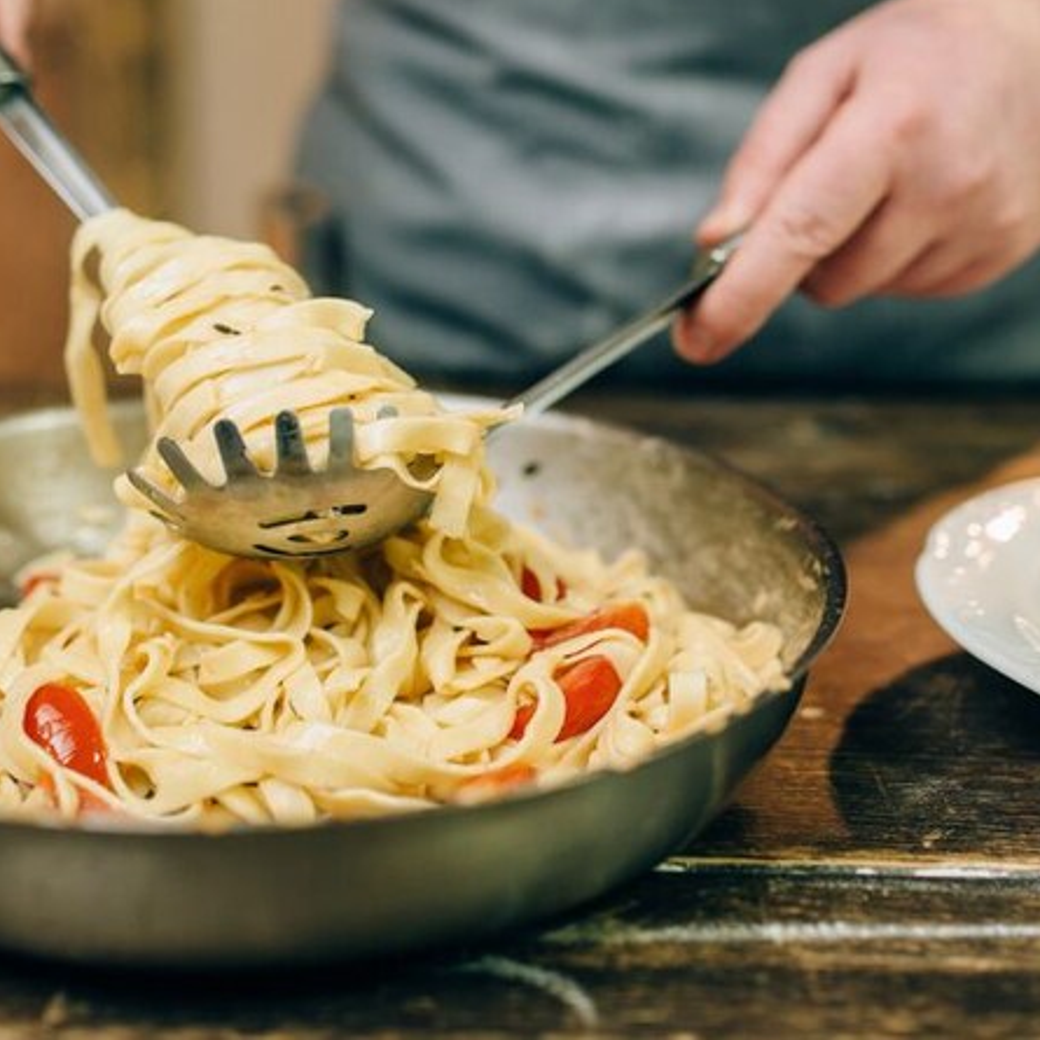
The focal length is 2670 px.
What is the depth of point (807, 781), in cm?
65.1
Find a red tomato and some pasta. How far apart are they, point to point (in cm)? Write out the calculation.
Red tomato: pixel (580, 697), depth ≈ 66.5 cm
Pasta: pixel (274, 632), depth ≈ 69.5 cm
Gap in the image plane ≈ 8.0 cm
Depth gap = 69.5 − 66.5 = 3.0 cm
Total distance = √(gap in the image plane² + depth gap²) = √(8.0² + 3.0²) = 8.5 cm
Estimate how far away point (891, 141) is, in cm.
74.2
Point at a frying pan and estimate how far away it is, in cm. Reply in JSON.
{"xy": [188, 877], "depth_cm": 53.2}
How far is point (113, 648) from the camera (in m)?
0.674
